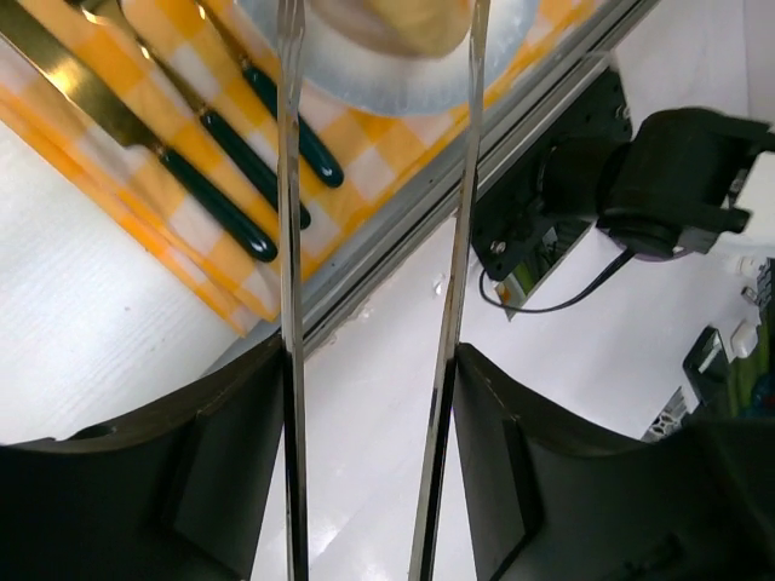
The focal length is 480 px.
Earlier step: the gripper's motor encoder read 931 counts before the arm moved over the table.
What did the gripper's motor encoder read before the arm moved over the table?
931 counts
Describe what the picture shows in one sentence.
A robot gripper with two long thin metal fingers is held over a white surface, with dark-handled cutlery and a pale plate on an orange and white checked cloth, and a black device mounted off to the right.
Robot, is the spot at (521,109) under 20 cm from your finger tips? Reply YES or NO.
NO
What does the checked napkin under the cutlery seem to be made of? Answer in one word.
Fabric
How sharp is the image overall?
Somewhat soft and grainy
